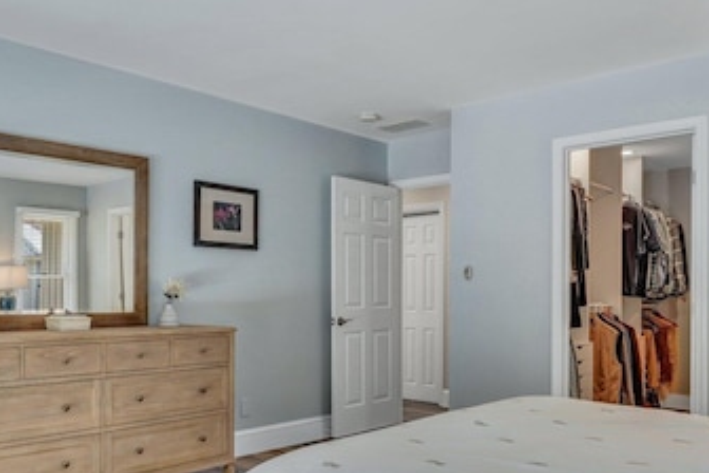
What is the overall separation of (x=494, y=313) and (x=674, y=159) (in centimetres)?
294

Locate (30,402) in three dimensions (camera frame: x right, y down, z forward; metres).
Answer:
(-1.48, 0.76, 2.97)

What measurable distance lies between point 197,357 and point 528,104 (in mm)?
2612

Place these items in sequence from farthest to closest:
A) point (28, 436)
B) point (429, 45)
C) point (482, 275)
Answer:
point (482, 275) → point (429, 45) → point (28, 436)

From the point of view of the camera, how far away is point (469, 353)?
178 inches

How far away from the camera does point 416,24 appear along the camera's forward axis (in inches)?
130

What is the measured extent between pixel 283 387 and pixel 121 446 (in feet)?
5.39

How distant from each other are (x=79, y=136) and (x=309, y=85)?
140 centimetres

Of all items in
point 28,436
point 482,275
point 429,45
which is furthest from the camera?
point 482,275

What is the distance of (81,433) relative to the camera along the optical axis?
313 cm

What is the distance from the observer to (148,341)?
135 inches

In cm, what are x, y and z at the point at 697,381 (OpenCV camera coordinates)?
(187, 79, 359)

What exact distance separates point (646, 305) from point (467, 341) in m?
2.69

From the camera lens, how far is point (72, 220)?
12.2 feet

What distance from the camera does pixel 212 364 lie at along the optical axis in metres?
3.72

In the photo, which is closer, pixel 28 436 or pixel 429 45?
pixel 28 436

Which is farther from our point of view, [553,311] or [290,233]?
[290,233]

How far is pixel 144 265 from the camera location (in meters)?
3.98

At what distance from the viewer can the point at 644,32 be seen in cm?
342

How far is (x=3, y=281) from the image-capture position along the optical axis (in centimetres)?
338

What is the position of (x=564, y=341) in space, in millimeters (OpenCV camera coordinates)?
(1292, 650, 4068)

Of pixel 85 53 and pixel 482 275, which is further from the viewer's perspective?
pixel 482 275

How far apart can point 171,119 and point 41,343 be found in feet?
5.75
